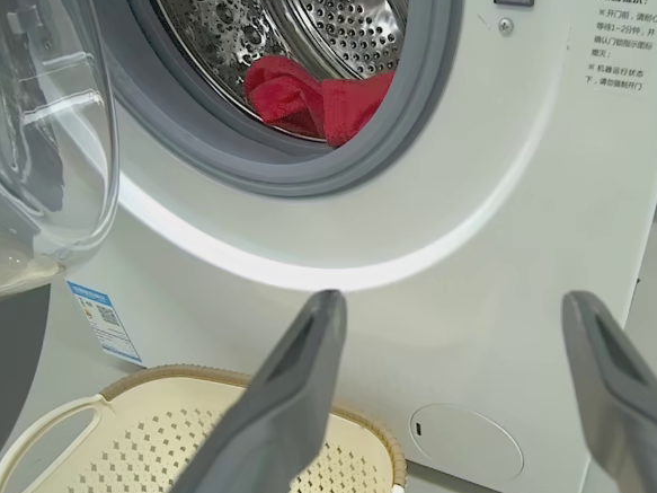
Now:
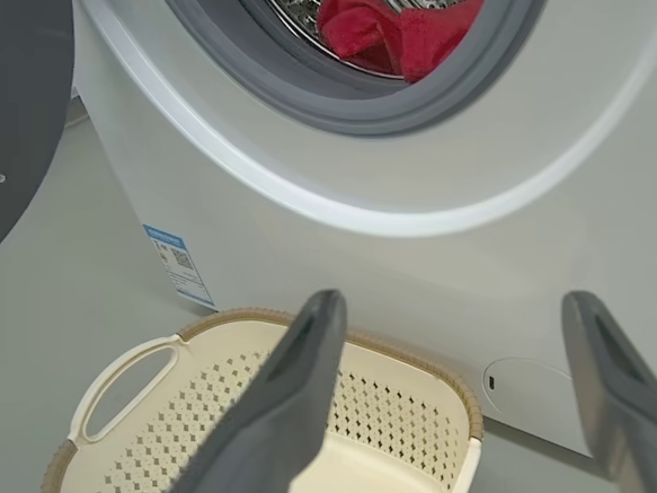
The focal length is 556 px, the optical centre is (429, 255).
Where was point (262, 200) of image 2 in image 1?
[190, 257]
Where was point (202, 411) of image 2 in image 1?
[126, 471]
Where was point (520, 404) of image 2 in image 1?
[446, 448]
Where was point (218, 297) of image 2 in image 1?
[144, 354]
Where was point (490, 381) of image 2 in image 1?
[417, 428]
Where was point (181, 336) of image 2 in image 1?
[105, 395]
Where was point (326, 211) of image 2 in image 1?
[254, 267]
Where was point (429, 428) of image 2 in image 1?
[358, 476]
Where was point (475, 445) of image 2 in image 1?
[398, 491]
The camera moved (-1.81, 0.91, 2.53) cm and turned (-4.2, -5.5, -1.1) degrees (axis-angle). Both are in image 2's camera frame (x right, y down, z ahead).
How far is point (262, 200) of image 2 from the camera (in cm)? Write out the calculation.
Same point in image 1: (190, 257)
Lens distortion: small
Corrected for the turn = (190, 257) rotated by (4.2, 5.5, 1.1) degrees = (251, 213)
Parallax in y = 213 - 200 = 13 px
Pixels from centre = 213 - 255 = -42 px
Depth = (focal length × move down - pixels from centre × move ahead) / parallax = (556 × 0.91 - (-42) × 2.53) / 13 = (505.96 - (-106.26)) / 13 = 612.22 / 13 = 47.1 cm
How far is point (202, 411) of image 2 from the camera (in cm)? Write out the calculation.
Same point in image 1: (126, 471)
Lens distortion: small
Corrected for the turn = (126, 471) rotated by (4.2, 5.5, 1.1) degrees = (195, 412)
Parallax in x = 195 - 202 = -7 px, too small to triangulate
Depth ≈ 49.5 cm
